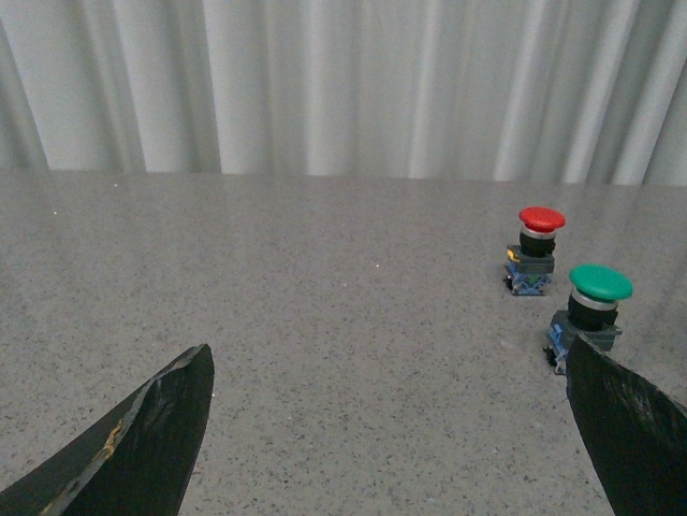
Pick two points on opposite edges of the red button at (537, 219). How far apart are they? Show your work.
Real size ~ 3.7 cm
Edges: (521, 219), (565, 219)
Apparent size = 565 - 521 = 44 px
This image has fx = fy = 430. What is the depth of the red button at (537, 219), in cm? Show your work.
Distance from the camera = focal length * real size / apparent size = 430 * 3.7 / 44 = 36.2 cm
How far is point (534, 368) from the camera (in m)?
0.315
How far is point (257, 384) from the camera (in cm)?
29.8
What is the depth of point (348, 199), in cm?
60.8
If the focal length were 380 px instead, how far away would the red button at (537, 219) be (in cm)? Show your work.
Distance from the camera = focal length * real size / apparent size = 380 * 3.7 / 44 = 32.0 cm
